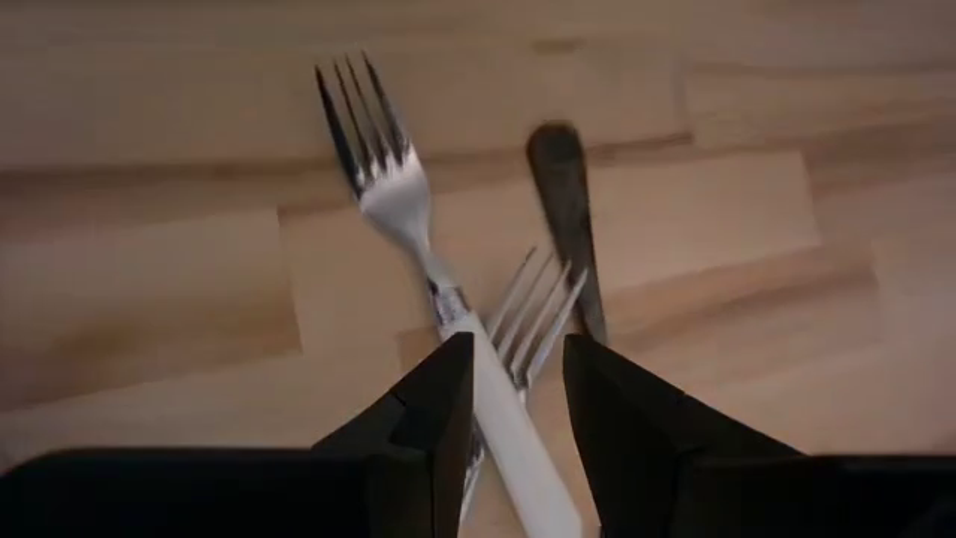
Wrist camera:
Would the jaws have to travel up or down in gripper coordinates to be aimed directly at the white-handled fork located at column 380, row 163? Up
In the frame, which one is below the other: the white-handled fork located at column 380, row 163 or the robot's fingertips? The robot's fingertips
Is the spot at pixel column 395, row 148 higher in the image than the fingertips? Yes
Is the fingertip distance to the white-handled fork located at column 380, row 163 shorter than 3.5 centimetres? No
